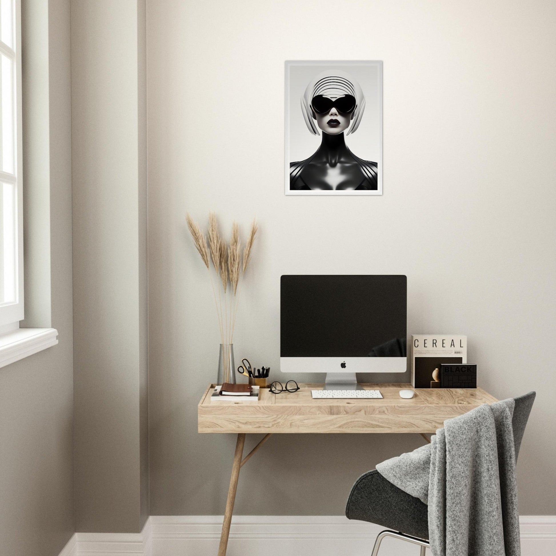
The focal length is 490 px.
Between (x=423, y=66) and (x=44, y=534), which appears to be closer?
(x=44, y=534)

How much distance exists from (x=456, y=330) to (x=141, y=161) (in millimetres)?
1629

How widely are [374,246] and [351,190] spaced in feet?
0.93

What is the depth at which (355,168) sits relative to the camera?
2.25 metres

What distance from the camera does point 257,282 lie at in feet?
7.46

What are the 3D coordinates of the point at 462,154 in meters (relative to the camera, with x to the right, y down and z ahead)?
(0.86, -0.57, 2.25)

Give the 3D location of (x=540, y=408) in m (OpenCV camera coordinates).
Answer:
(1.23, 0.61, 2.29)

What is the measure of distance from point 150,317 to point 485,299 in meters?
1.57

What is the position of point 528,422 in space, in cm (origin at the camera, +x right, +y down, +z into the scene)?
(118, 68, 229)

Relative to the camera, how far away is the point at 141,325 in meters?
2.13

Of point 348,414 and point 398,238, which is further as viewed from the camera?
point 398,238

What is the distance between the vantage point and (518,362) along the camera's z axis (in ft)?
7.47

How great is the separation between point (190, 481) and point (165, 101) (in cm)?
178

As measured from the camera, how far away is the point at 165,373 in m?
2.28

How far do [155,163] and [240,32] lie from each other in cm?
72

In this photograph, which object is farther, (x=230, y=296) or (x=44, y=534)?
(x=230, y=296)

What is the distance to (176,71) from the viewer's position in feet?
7.36

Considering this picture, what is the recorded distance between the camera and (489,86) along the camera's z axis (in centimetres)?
224

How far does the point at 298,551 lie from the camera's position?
2.27m

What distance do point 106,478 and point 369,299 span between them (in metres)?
1.38

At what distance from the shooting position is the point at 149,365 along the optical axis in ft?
7.48
